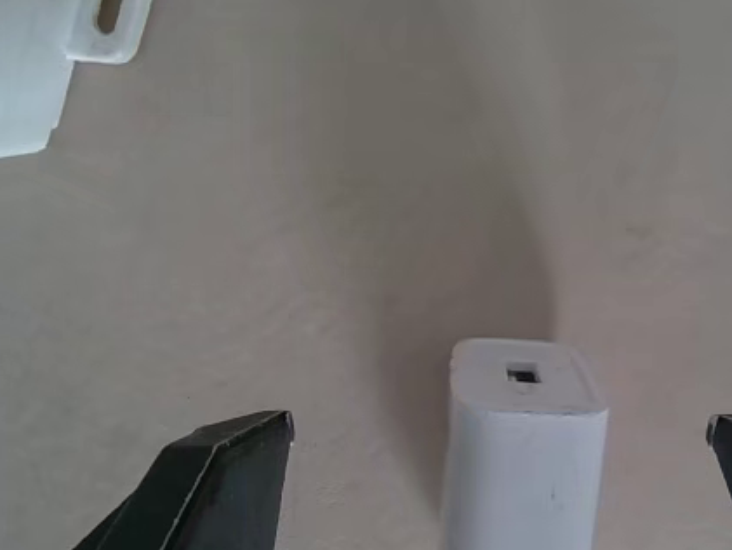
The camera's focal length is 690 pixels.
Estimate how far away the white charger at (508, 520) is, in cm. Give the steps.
Physical size ≈ 2.5 cm
Opposite edges: (443, 516), (595, 527)
Size in the image = √((595 − 443)² + (527 − 516)²) = 152 px
Depth = focal length × physical size ÷ size in the image = 690 × 2.5 ÷ 152 = 11.3 cm
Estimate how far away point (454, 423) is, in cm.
10.9
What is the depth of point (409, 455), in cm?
14.5
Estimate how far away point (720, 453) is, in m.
0.105
